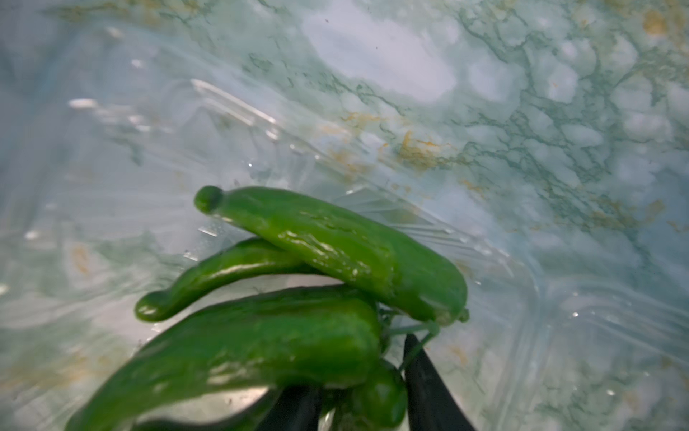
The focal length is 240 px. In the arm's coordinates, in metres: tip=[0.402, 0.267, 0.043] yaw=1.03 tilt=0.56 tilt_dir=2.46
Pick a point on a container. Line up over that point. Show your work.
Container: pixel (149, 121)
Going straight down, the gripper lands at: (358, 348)
Gap right in the picture ≈ -0.106 m
Gap up in the picture ≈ 0.095 m
Picture right, in the arm's axes = (cos(yaw), sin(yaw)) = (cos(1.03), sin(1.03)) = (0.515, 0.857)
Picture up, in the arm's axes = (-sin(yaw), cos(yaw)) = (-0.857, 0.515)
Move = gap right * picture right + gap up * picture up = -0.106 * (0.515, 0.857) + 0.095 * (-0.857, 0.515) = (-0.136, -0.042) m
New position = tip + move = (0.402, 0.267) + (-0.136, -0.042) = (0.266, 0.225) m
Length of the move = sqrt((-0.136)^2 + (-0.042)^2) = 0.142 m
Already lined up (within 0.02 m)? 0.142 >= 0.02, so no
